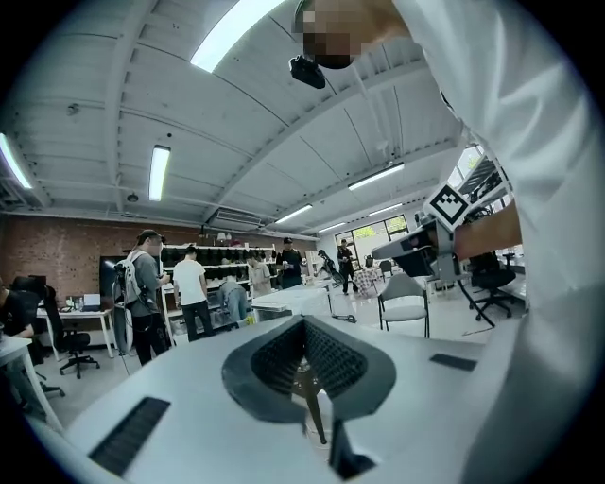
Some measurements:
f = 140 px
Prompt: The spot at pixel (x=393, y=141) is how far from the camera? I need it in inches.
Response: About 80.7in from the camera.

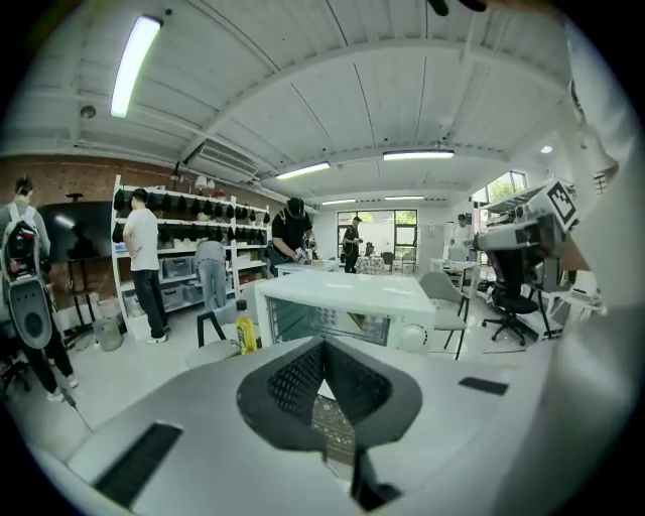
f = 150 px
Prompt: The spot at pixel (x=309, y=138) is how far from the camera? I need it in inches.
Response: About 93.1in from the camera.

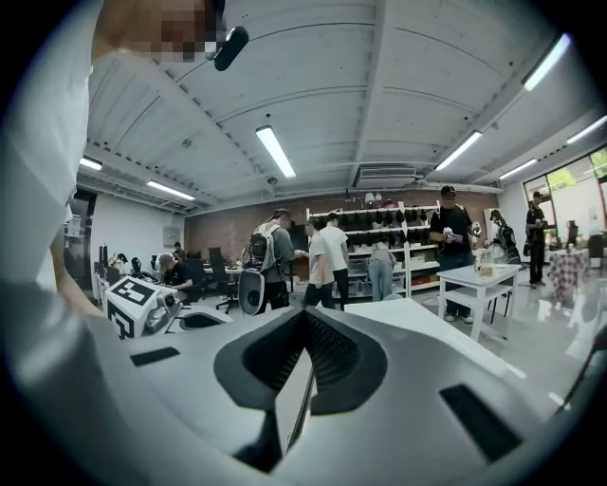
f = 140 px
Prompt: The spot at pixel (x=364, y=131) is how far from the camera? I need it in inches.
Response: About 69.1in from the camera.

